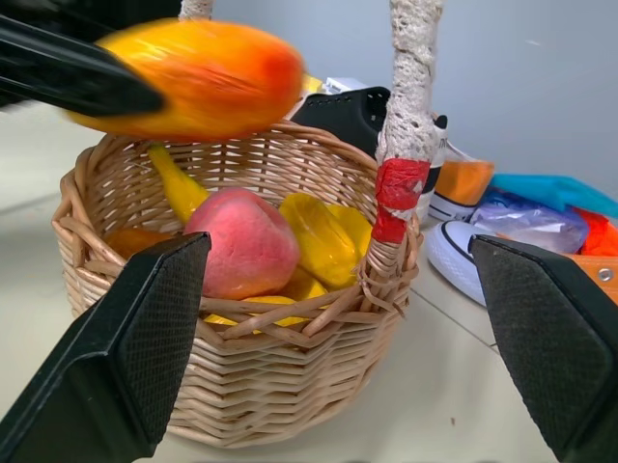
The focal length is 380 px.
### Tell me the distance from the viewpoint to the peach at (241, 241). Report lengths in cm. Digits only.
20.3

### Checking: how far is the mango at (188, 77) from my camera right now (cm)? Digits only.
15.0

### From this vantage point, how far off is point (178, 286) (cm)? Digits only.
8.0

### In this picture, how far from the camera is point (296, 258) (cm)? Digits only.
22.8

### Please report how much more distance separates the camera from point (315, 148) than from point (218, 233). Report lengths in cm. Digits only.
8.6

